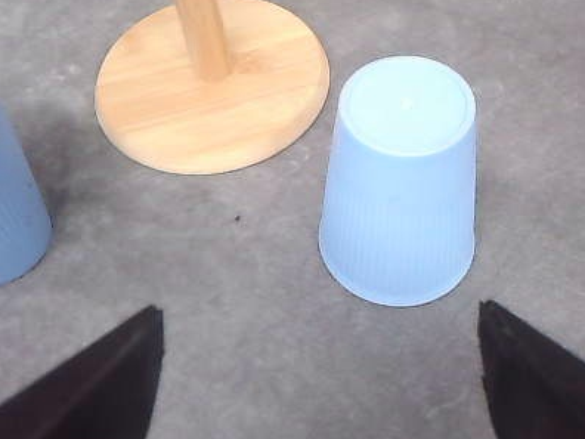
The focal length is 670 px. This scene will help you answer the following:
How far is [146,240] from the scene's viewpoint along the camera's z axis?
37.7 centimetres

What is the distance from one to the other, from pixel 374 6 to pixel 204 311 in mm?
252

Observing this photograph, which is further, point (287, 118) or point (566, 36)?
point (566, 36)

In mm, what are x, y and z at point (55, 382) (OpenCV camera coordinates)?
(-33, 22, 97)

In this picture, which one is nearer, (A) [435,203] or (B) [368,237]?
(A) [435,203]

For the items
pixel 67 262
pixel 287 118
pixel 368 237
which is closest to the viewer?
pixel 368 237

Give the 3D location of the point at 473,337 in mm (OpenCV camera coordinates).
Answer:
(89, 58, 331)

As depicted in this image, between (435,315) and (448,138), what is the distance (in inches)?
4.34

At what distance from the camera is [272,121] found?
1.316ft

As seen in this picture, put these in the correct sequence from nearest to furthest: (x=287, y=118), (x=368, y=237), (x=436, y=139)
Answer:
(x=436, y=139) → (x=368, y=237) → (x=287, y=118)

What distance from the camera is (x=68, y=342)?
34.8 centimetres

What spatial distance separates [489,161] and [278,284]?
14.3 cm

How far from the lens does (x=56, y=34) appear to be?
0.476 meters

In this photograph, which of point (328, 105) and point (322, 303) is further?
point (328, 105)

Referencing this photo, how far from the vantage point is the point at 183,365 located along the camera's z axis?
1.102ft

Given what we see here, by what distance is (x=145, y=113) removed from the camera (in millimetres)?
411

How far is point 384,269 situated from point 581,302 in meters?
0.104

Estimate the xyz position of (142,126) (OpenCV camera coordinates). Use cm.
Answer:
(-9.1, -5.7, 40.7)

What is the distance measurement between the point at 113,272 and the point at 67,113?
4.99 inches

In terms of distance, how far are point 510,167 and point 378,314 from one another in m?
0.120

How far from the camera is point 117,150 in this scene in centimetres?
41.3

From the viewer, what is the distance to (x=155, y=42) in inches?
17.42

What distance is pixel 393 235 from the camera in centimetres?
29.9
